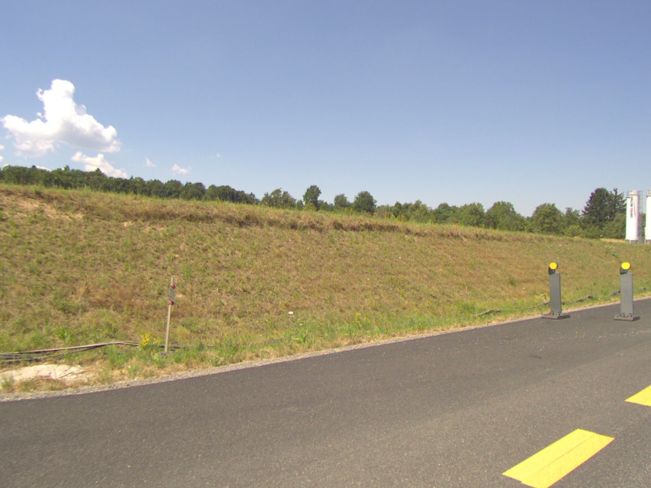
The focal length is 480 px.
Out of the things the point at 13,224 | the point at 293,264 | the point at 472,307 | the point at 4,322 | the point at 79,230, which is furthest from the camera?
the point at 472,307

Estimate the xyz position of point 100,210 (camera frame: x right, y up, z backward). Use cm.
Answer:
(-589, 84, -1231)

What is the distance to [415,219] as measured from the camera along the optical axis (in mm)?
26084

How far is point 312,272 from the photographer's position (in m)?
14.3

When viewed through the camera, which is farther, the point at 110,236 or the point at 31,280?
the point at 110,236

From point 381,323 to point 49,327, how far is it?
300 inches

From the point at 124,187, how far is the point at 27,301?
652cm

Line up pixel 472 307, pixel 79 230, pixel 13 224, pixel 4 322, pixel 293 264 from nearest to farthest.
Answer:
pixel 4 322 → pixel 13 224 → pixel 79 230 → pixel 293 264 → pixel 472 307

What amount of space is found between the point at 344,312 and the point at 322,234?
4813 millimetres

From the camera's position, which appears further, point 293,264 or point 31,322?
point 293,264

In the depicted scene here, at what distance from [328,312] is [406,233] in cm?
965

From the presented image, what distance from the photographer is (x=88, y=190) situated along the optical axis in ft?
41.8

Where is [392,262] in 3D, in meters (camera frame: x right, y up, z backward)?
(2.39, -0.63, -17.37)

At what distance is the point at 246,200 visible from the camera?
17832 mm

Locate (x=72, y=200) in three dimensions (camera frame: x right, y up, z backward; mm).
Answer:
(-6569, 1080, -12168)

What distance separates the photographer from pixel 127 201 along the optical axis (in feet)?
43.9

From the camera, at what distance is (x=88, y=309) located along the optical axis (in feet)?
30.1

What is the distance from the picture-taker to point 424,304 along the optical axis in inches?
601

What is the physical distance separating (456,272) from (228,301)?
11128 millimetres

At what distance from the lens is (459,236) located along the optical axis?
23921mm

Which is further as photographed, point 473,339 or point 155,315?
point 155,315

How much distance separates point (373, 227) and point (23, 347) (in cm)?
1413

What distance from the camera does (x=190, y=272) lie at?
11582 millimetres
